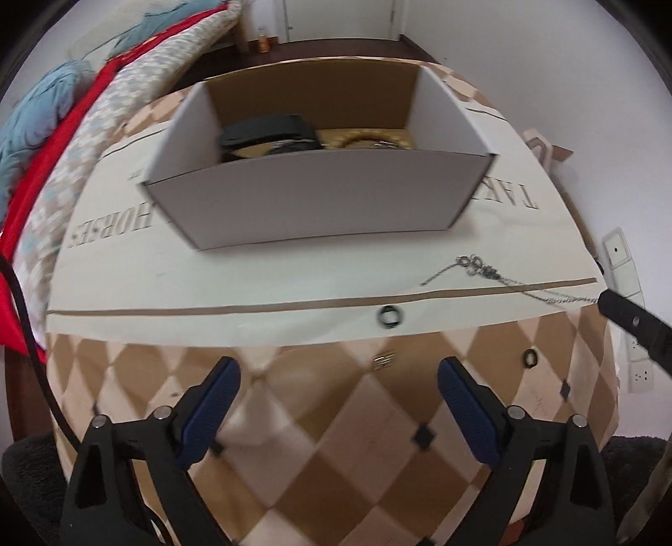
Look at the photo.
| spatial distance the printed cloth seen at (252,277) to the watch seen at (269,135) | 8.7 cm |
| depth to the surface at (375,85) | 16.0 cm |
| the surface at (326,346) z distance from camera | 13.9 cm |
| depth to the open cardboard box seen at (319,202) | 12.9 cm |
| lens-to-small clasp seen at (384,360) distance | 13.6 cm |
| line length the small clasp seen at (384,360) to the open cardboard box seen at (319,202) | 9.2 cm |
